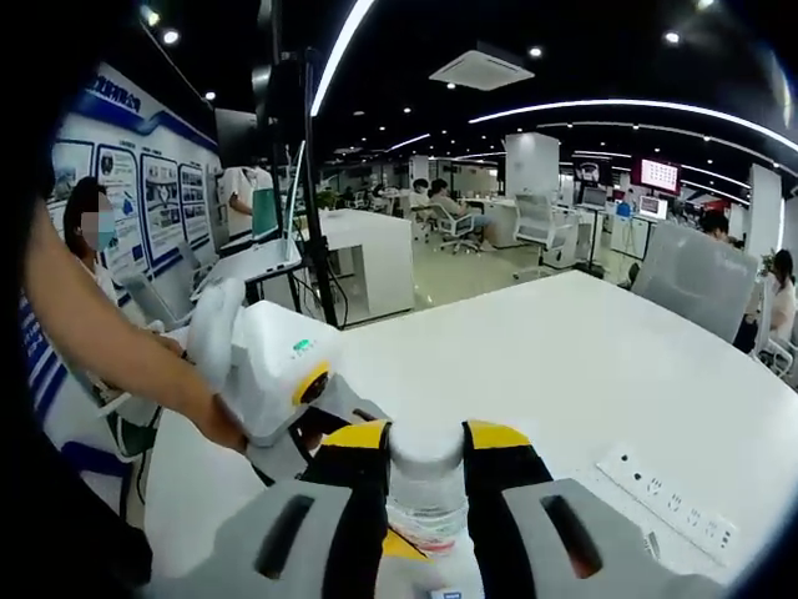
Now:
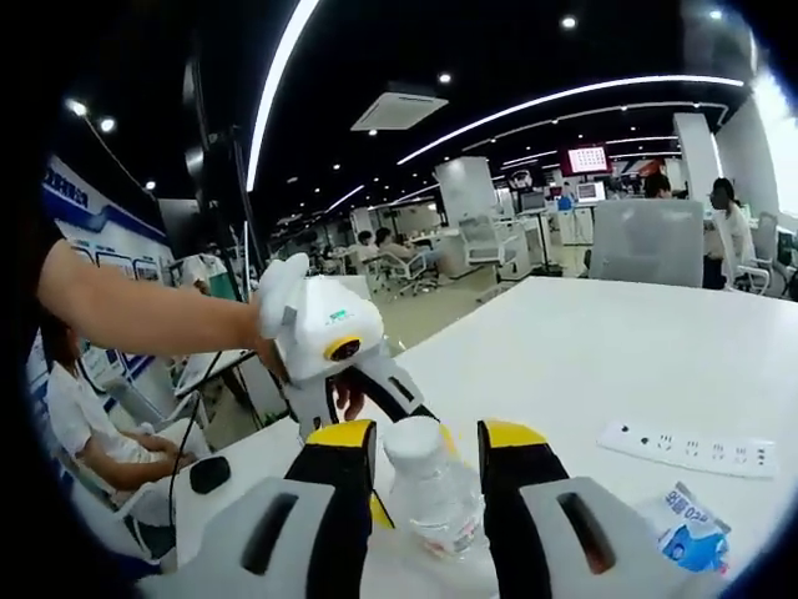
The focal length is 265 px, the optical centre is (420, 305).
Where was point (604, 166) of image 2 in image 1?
[672, 187]
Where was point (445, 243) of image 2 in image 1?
[498, 211]
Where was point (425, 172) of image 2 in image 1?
[495, 138]
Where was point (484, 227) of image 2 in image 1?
[540, 207]
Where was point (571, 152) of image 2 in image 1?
[645, 163]
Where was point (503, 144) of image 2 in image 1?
[578, 132]
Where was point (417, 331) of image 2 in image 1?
[447, 291]
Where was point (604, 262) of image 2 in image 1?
[648, 282]
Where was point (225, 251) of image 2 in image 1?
[275, 168]
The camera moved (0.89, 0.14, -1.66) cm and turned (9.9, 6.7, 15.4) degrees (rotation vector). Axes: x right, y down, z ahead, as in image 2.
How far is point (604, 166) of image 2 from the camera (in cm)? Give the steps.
Match in image 1: (672, 187)
Lens distortion: too large to triangulate
Estimated depth ≈ 205.8 cm
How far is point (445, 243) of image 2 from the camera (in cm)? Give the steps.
Match in image 1: (498, 211)
Lens distortion: small
Corrected for the turn = (498, 211) rotated by (-9.9, -6.7, -15.4) degrees = (443, 249)
Disparity in y = 249 − 243 = 6 px, too small to triangulate
Estimated depth ≈ 384.4 cm
